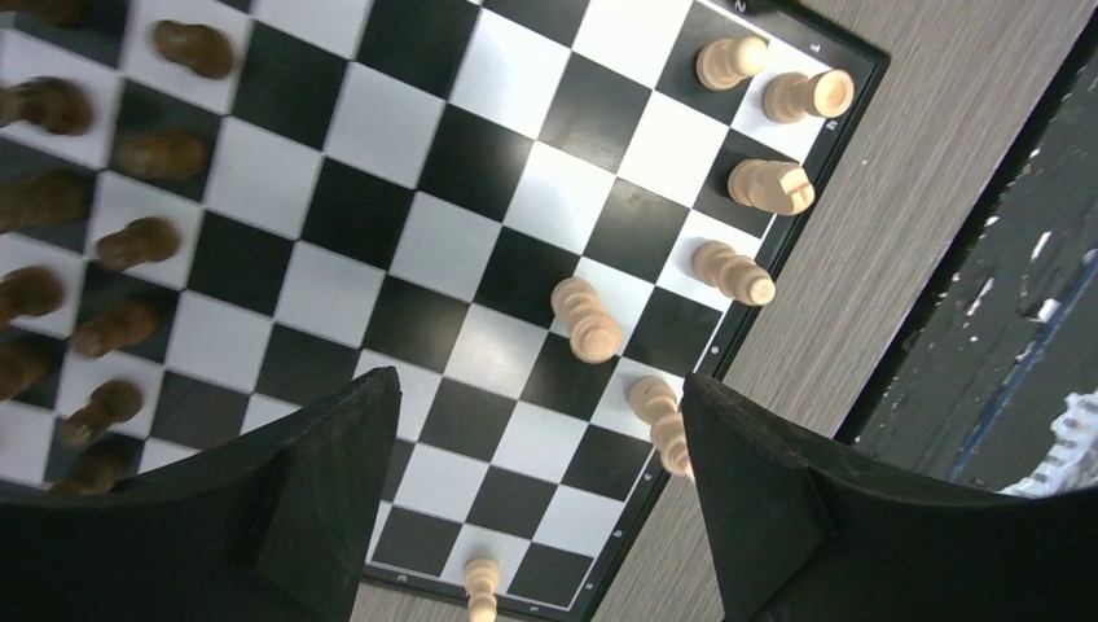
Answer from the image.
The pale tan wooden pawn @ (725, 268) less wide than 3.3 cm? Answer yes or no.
Yes.
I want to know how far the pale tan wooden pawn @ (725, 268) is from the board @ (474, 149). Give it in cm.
About 9.5 cm.
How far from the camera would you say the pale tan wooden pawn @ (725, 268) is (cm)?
About 19.1 cm.
